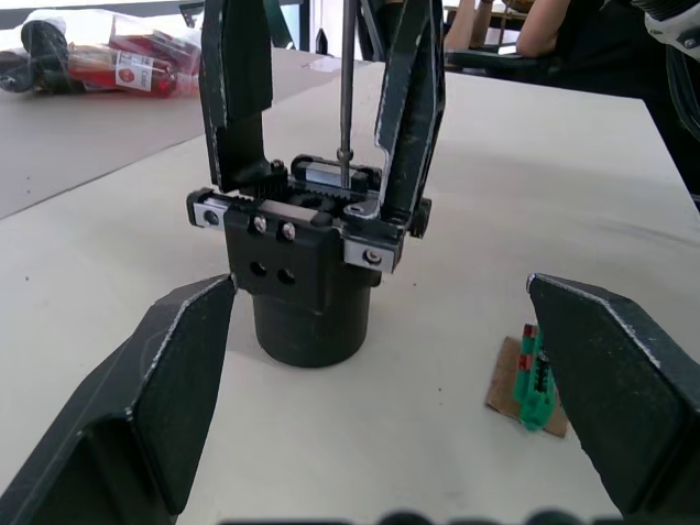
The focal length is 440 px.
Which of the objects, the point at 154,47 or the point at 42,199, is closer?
the point at 42,199

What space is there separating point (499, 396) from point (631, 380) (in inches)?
4.05

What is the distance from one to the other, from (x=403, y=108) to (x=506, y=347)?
11.7 centimetres

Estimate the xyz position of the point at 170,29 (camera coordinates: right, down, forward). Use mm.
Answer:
(-202, -262, 480)

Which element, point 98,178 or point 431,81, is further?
point 98,178

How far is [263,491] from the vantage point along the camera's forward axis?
0.433ft

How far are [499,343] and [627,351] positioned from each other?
0.411ft

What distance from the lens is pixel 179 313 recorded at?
73 mm

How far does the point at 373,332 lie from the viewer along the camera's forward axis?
19.3 centimetres

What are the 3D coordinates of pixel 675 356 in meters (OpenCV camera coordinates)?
(0.049, 0.014, 0.064)

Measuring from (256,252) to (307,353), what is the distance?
5.1cm

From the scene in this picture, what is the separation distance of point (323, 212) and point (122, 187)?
0.773 ft

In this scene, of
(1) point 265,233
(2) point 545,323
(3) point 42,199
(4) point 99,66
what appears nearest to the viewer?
(2) point 545,323

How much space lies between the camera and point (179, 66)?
1.495 ft

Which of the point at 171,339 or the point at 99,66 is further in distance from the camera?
the point at 99,66

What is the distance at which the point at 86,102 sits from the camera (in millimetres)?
476

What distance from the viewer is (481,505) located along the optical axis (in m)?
0.131

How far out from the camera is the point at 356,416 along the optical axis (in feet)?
0.514

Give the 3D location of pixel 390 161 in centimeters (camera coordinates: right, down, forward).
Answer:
(1.1, -2.9, 12.2)

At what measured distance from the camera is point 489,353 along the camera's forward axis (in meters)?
0.184

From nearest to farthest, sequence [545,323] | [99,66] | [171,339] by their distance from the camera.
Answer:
[171,339] < [545,323] < [99,66]

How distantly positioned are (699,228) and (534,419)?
0.224 m

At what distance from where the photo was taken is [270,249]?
0.132 meters
